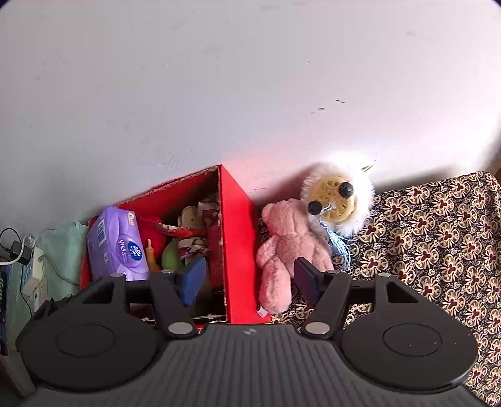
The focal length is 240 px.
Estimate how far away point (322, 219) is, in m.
0.279
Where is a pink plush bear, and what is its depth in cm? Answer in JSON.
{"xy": [291, 240], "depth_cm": 28.3}
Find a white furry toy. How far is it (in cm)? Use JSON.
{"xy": [343, 190], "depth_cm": 25.0}
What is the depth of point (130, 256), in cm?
28.1
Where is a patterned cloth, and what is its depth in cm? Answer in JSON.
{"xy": [434, 235], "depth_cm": 25.0}
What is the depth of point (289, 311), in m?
0.288
